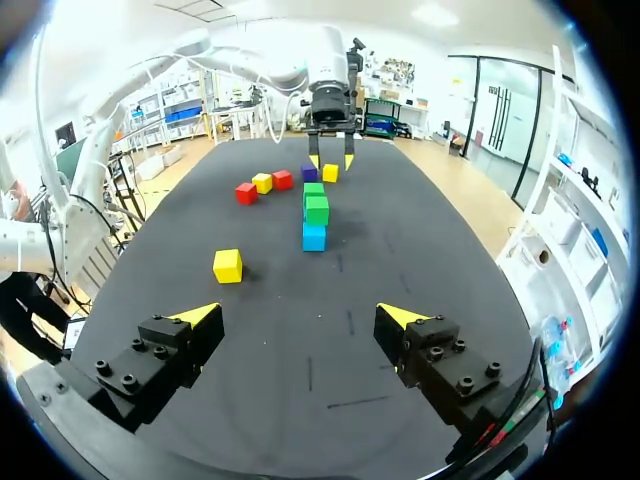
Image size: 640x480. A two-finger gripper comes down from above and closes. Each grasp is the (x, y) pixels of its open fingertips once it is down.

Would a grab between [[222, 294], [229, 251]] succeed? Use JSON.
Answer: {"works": true}

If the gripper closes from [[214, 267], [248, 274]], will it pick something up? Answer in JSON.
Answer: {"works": true}

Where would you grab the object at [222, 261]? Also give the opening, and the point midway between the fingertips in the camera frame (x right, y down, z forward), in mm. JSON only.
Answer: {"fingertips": [[212, 271], [250, 270]], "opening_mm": 52, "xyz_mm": [-96, 49, 258]}

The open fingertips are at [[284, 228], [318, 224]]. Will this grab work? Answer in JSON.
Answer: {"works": false, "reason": "finger_hits_object"}

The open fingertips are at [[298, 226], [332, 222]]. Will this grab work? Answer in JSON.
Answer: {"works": true}

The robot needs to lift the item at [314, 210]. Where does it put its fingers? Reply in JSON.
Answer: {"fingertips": [[295, 224], [334, 224]]}

